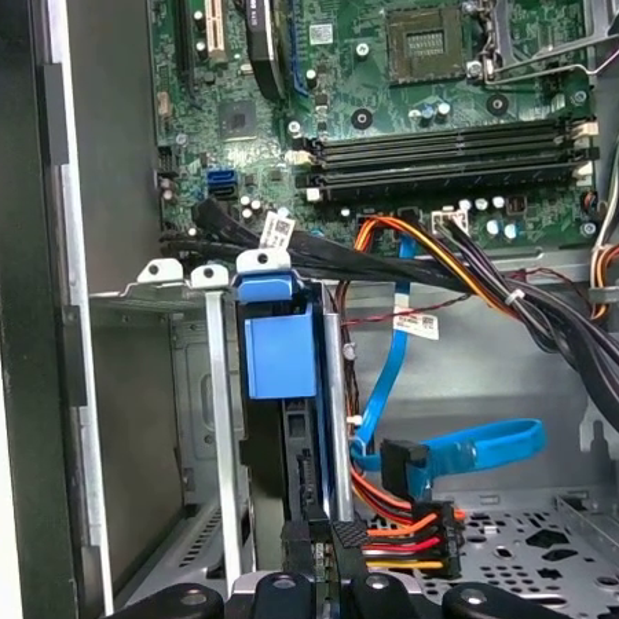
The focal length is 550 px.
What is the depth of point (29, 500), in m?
0.168
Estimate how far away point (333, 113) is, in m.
0.313
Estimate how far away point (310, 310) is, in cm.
18.2
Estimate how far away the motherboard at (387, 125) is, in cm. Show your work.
Actual size ≈ 24.1 cm
Endpoints: (157, 125), (596, 125)
Size in pixels = 596 - 157 = 439 px
Depth = focal length × actual size / size in pixels = 550 × 24.1 / 439 = 30.2 cm
